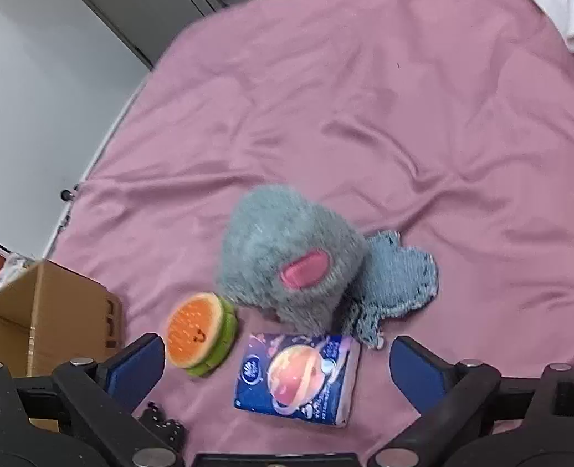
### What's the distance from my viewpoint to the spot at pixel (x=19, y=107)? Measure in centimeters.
116.3 centimetres

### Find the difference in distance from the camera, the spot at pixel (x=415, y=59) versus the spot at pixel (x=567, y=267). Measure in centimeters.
13.9 centimetres

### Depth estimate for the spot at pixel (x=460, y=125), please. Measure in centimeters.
26.9 centimetres

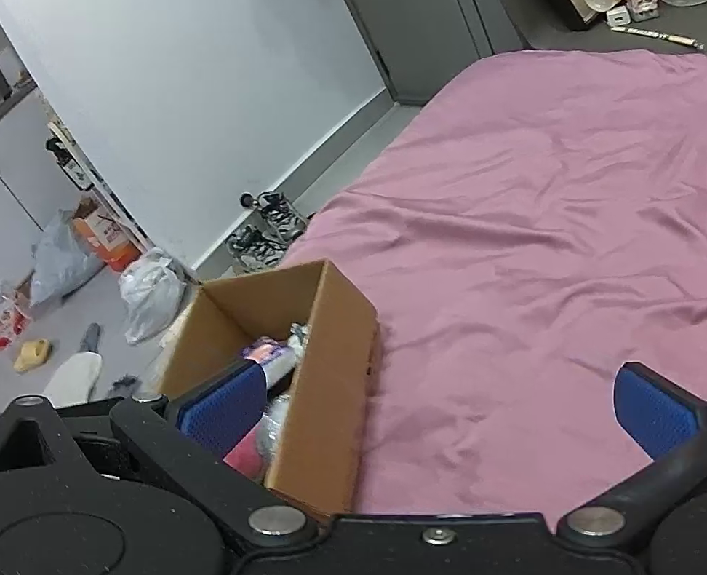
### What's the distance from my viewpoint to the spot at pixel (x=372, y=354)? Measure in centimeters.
46.8 centimetres

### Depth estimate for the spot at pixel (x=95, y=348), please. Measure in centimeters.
162.6 centimetres

